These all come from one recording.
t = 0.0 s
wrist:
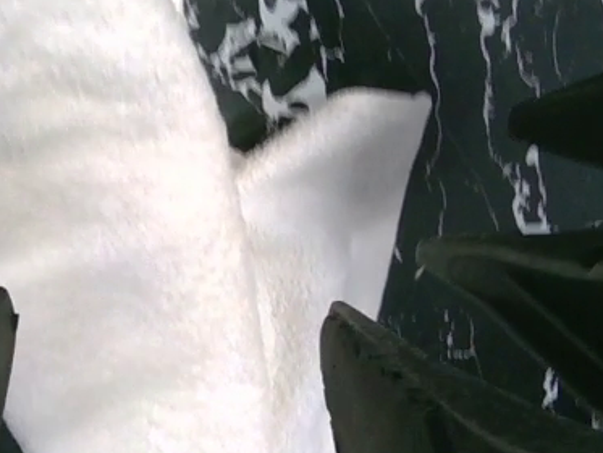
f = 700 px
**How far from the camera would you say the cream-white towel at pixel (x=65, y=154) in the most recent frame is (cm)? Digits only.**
18.9

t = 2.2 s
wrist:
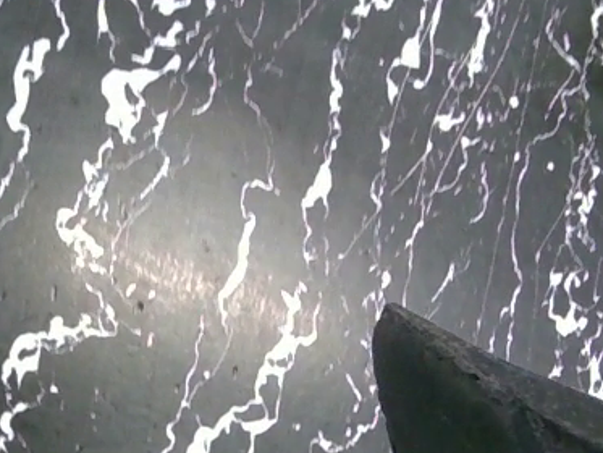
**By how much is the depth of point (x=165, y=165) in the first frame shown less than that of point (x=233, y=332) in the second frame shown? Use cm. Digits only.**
18.1

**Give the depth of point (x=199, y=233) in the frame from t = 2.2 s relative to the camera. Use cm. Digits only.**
38.5

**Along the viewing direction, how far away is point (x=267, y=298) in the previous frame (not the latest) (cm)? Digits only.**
27.7

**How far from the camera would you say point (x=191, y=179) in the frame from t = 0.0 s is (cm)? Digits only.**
21.5

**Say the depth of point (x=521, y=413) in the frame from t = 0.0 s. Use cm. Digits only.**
9.1

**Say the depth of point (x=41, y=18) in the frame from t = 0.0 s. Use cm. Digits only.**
16.2

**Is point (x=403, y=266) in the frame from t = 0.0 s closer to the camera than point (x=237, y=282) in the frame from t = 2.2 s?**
Yes.

